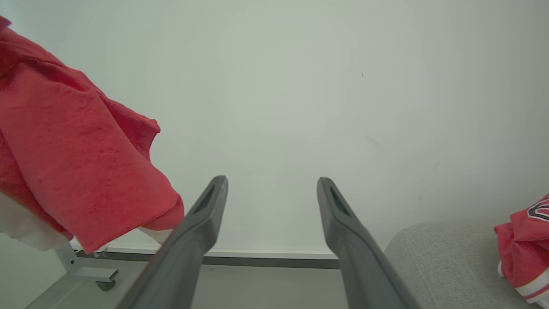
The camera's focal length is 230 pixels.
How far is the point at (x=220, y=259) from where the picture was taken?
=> ~774 mm.
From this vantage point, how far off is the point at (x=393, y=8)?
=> ~466 mm.
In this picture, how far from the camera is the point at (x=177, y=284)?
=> ~61 mm.
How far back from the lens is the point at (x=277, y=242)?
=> ~721 mm.
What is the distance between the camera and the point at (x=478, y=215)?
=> ~584 mm.
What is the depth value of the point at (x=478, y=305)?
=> ~242 mm.
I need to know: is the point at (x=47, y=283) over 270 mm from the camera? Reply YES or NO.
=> YES.
